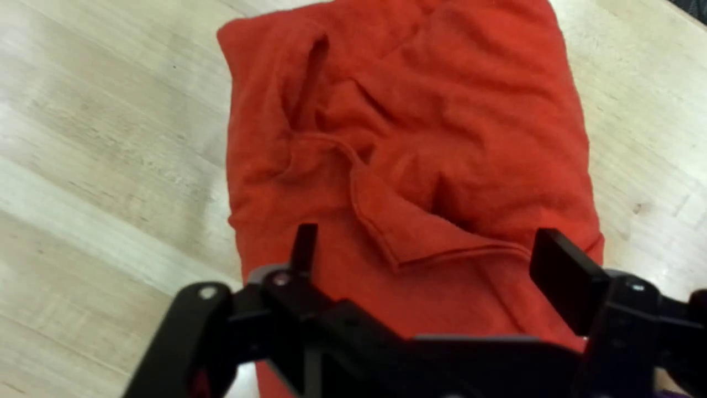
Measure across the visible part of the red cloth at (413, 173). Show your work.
Actual span ~ 16.8 cm
Endpoints: (227, 173), (587, 173)
Span in the image = 587 - 227 = 360 px
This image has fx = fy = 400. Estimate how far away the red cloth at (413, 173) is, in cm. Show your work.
Distance from the camera = focal length * actual span / span in the image = 400 * 16.8 / 360 = 18.7 cm
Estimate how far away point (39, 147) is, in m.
0.226
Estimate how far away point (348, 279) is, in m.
0.186
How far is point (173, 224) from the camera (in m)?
0.233
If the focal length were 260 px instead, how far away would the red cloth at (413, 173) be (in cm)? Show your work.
Distance from the camera = focal length * actual span / span in the image = 260 * 16.8 / 360 = 12.1 cm
